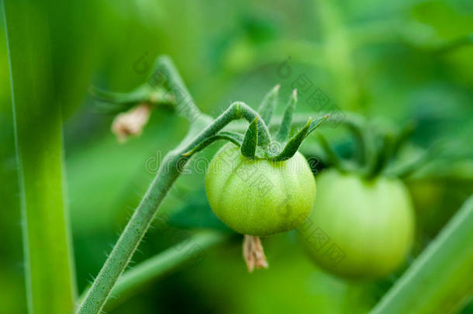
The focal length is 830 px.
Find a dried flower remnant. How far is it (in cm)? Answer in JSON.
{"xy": [131, 122], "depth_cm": 18.7}
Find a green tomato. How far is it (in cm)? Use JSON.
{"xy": [359, 226], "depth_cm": 21.1}
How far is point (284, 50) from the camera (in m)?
0.307
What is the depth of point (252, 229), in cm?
15.0
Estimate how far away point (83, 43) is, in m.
0.178
